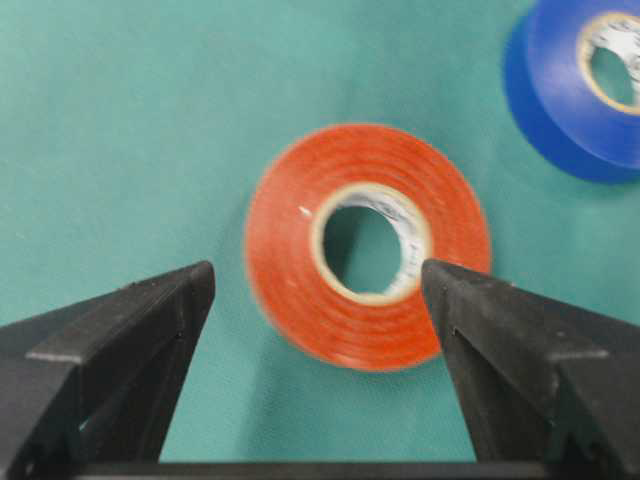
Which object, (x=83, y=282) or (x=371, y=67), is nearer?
(x=83, y=282)

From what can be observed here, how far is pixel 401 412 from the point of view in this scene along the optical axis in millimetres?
205

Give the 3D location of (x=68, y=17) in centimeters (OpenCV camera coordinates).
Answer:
(-7.8, -7.3, 20.6)

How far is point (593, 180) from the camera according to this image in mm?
225

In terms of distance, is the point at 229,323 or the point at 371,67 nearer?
the point at 229,323

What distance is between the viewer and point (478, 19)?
0.230 m

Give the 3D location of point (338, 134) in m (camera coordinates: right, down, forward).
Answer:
(0.007, -0.034, 0.194)

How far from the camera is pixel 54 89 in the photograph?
20.1cm

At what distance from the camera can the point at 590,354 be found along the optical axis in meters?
0.086

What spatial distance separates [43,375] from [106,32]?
154 mm

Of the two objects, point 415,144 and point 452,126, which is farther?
point 452,126

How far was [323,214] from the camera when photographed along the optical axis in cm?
19.0

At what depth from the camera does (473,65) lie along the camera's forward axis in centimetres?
22.7

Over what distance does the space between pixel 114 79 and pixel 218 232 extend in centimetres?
5.9

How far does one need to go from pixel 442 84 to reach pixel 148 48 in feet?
0.324

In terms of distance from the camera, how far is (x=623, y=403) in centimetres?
7.8

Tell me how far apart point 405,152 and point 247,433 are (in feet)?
0.319

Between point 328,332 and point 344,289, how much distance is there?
0.013 meters

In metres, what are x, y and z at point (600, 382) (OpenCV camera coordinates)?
(0.035, 0.016, 0.080)

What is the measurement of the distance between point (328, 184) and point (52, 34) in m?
0.100

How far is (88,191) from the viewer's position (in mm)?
198
